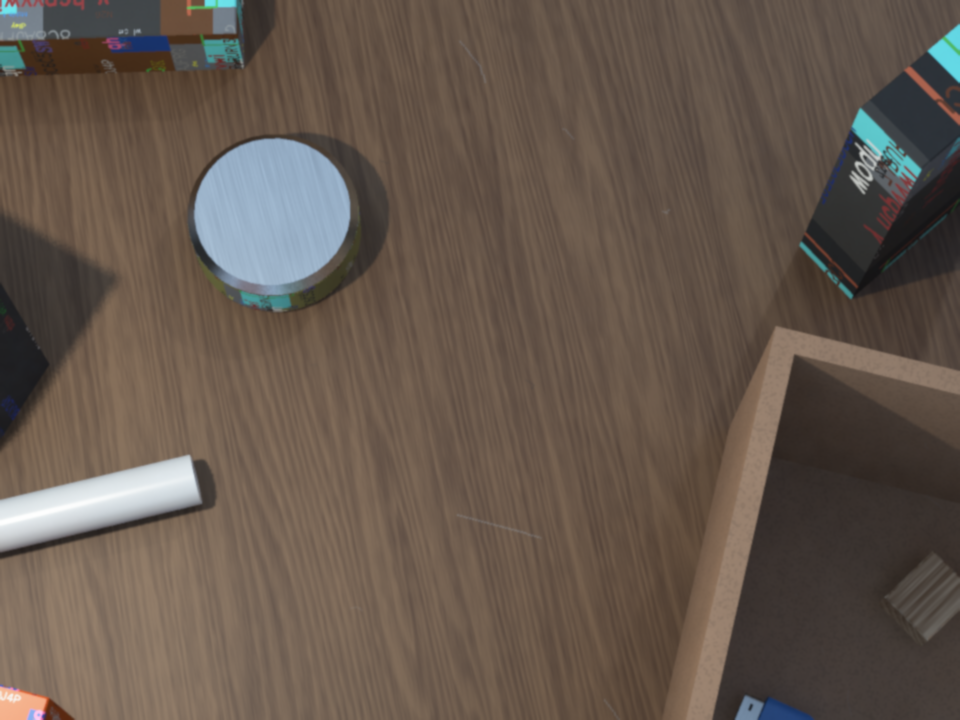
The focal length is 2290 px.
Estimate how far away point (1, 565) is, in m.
1.113
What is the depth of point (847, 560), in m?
1.115
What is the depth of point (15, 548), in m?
1.103
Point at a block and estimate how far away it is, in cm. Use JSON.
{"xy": [925, 598], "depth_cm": 109.2}
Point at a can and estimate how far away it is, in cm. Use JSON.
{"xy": [274, 222], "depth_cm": 112.7}
